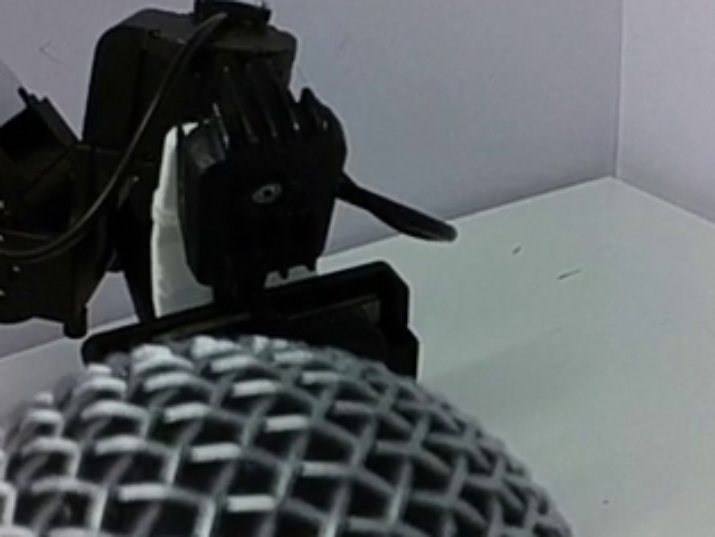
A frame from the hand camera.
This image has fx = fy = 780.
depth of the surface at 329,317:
22.5 cm
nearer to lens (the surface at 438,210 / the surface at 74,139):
the surface at 74,139
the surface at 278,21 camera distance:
63.2 cm
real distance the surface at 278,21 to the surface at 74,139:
35.8 cm
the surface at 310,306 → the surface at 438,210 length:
56.1 cm
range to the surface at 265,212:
18.2 cm
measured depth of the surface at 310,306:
23.1 cm
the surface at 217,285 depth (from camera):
20.3 cm
